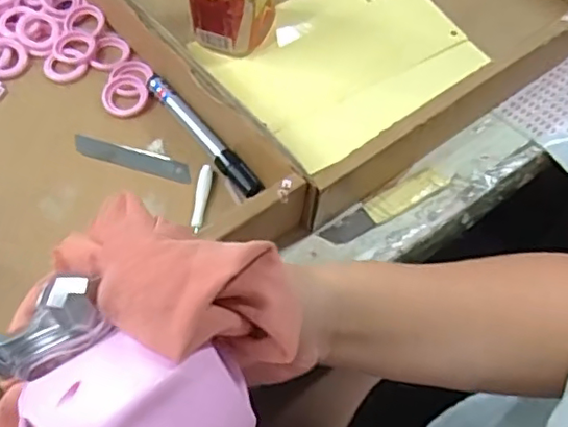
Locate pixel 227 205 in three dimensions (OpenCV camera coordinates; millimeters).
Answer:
(-41, -6, 454)

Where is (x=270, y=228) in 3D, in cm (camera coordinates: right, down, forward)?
(-1.0, 0.9, 40.7)

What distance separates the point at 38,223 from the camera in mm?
445

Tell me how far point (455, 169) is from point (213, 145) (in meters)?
0.183

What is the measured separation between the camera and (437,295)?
0.340 meters

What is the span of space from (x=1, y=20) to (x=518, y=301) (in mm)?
469

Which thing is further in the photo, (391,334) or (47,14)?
(47,14)

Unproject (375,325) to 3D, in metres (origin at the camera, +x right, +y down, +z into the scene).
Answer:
(0.044, 0.054, 0.318)

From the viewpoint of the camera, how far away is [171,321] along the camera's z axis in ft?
0.665

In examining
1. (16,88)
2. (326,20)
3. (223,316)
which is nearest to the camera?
(223,316)

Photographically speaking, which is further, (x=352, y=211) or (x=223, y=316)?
(x=352, y=211)

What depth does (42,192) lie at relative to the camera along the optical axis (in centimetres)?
45.7

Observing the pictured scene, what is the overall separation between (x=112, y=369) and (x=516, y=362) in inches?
9.01

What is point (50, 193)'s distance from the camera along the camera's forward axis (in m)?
0.457

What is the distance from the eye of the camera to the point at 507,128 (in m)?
0.519

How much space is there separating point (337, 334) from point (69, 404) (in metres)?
0.145

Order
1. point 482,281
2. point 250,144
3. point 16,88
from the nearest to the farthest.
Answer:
1. point 482,281
2. point 250,144
3. point 16,88

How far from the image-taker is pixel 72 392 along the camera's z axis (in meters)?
0.205

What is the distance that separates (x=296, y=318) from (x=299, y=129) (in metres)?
0.288

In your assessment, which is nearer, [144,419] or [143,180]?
[144,419]

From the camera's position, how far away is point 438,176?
48.5 cm

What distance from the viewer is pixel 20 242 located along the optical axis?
43.7cm

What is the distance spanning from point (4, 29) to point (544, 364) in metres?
0.488
